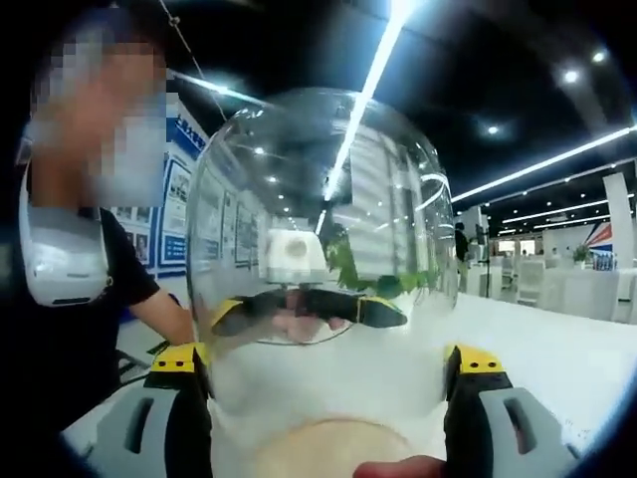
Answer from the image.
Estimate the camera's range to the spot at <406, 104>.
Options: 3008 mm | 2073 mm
2073 mm
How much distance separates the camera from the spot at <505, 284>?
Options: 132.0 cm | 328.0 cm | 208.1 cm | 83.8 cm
328.0 cm
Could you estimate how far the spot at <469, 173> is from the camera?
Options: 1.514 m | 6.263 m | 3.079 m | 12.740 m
3.079 m
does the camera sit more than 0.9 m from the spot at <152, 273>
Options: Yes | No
Yes
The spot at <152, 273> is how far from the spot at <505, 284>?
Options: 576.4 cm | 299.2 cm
576.4 cm
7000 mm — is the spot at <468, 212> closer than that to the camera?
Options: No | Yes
Yes
